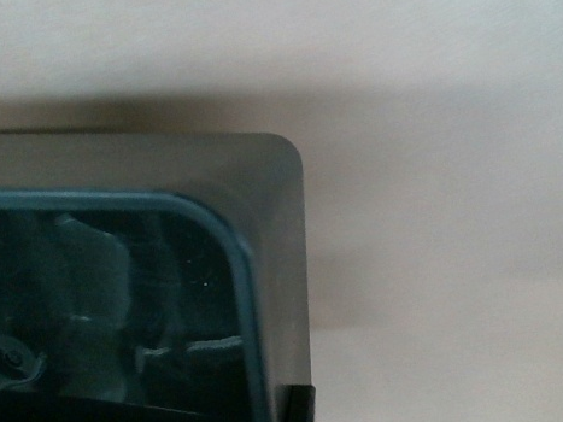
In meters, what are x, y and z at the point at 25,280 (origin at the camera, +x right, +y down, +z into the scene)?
(-0.119, 0.033, 0.226)

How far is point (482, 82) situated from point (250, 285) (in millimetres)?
172

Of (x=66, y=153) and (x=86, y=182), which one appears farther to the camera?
(x=66, y=153)

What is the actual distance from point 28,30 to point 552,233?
0.903 ft

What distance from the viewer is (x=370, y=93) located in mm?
219

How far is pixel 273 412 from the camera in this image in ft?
0.353

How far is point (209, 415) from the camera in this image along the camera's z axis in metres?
0.230

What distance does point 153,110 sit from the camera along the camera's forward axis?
23.6 centimetres

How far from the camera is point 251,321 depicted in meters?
0.094

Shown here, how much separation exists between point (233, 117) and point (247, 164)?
0.116 metres

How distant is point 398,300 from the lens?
0.257m

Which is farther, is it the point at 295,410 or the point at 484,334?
the point at 484,334

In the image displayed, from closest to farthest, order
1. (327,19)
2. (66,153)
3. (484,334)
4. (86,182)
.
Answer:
(86,182) < (66,153) < (327,19) < (484,334)

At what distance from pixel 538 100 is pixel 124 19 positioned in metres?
0.194

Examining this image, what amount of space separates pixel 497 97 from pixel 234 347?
169 millimetres

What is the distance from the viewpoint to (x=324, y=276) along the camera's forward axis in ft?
0.845

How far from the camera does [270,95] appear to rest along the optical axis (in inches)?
8.90

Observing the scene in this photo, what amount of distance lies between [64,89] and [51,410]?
0.159 m

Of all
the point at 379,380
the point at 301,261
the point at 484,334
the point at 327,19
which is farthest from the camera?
the point at 379,380

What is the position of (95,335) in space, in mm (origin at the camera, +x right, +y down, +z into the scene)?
(-90, 61, 229)

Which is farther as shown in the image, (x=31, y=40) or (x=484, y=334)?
(x=484, y=334)

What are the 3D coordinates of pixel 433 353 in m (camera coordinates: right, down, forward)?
(0.091, 0.085, 0.267)

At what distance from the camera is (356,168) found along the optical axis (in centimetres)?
23.3
